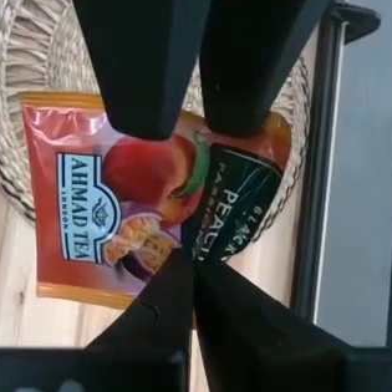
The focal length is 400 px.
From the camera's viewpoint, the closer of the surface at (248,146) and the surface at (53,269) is the surface at (248,146).
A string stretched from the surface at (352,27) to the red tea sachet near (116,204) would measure 536 mm.
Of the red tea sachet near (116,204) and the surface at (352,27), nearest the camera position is the red tea sachet near (116,204).
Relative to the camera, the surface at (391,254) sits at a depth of 1997 mm.
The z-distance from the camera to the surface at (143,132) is 67 mm.
